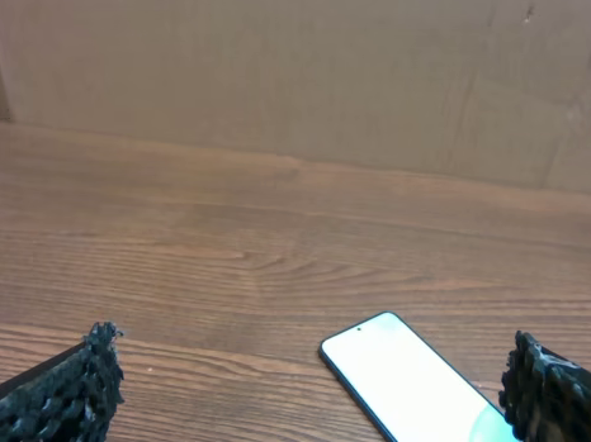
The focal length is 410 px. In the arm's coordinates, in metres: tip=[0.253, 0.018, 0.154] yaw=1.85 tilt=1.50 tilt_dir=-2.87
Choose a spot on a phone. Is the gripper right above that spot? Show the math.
Phone: at (422, 404)
Where the gripper would land: below the image
Error right in the image: about 0.089 m
Error up in the image: about 0.106 m
Image right, in the arm's axes = (cos(yaw), sin(yaw)) = (cos(1.85), sin(1.85)) = (-0.276, 0.961)
Image up, in the arm's axes = (-sin(yaw), cos(yaw)) = (-0.961, -0.276)
Move = error right * image right + error up * image up = 0.089 * (-0.276, 0.961) + 0.106 * (-0.961, -0.276) = (-0.126, 0.056) m
Target = tip + move = (0.253, 0.018) + (-0.126, 0.056) = (0.127, 0.074) m
Length of the move = sqrt((-0.126)^2 + 0.056^2) = 0.138 m
Lined up (within 0.02 m)? 0.138 >= 0.02, so no
